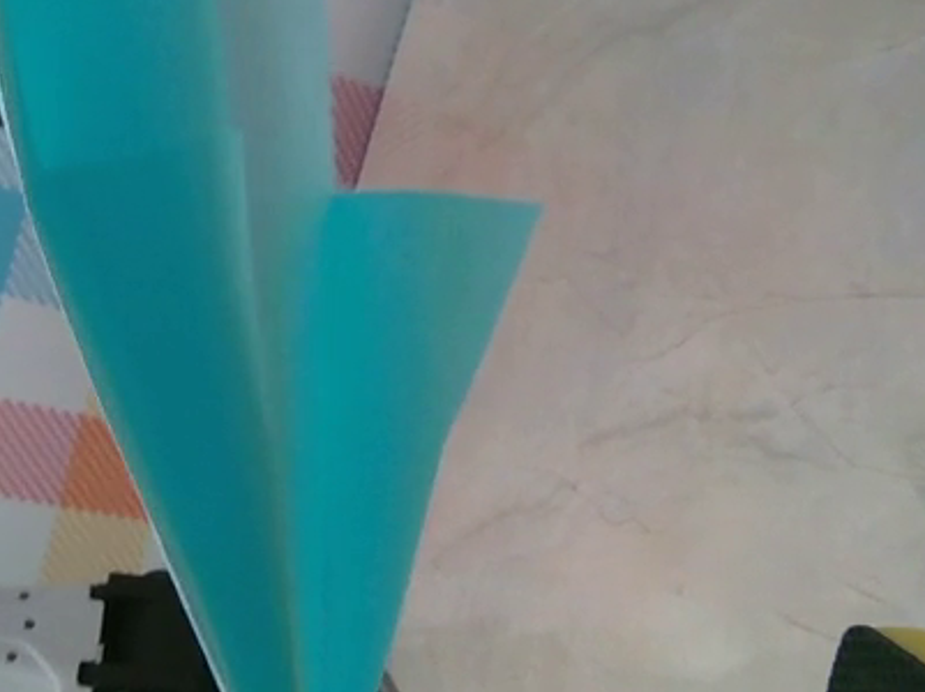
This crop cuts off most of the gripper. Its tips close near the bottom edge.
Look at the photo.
tool tip to the dart at (x=222, y=356) along axis ... 2 cm
the dart at (x=222, y=356) lateral offset relative to the gripper ... Left by 2 cm
Hand cam up/down from the tool axis for the dart at (x=222, y=356) ... Up
